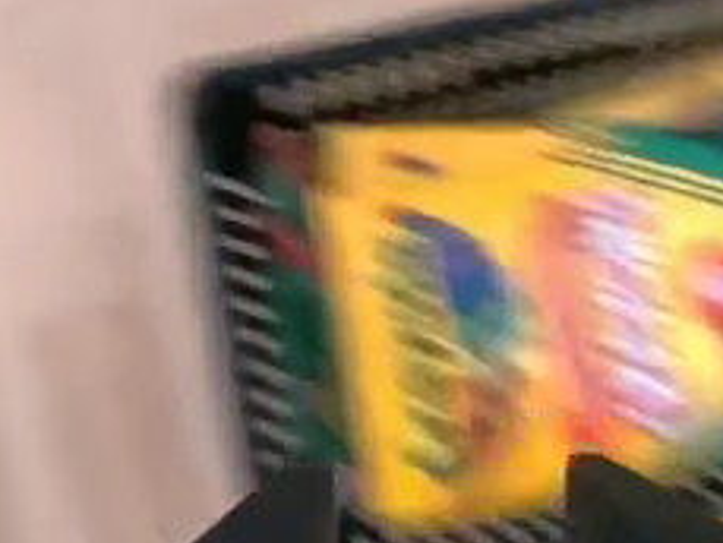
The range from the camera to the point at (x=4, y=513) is 26 centimeters.
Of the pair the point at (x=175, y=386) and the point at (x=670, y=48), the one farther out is the point at (x=175, y=386).
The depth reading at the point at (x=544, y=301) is 21 centimeters.
